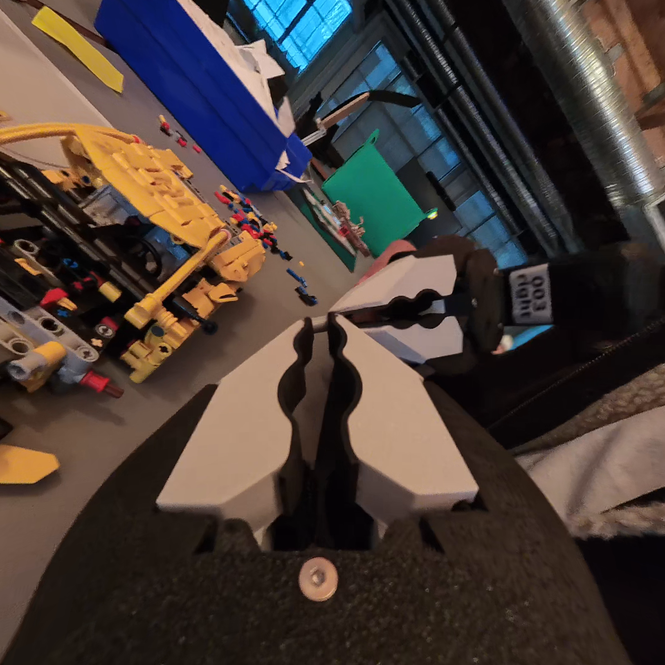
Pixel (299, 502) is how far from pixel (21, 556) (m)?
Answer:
0.132 metres
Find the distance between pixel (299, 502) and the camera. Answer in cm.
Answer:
19.9 centimetres
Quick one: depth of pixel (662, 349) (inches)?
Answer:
8.6 inches
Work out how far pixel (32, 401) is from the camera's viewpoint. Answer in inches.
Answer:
4.9 inches
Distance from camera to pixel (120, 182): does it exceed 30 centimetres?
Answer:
no
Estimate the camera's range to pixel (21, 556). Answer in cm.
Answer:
9.7 centimetres
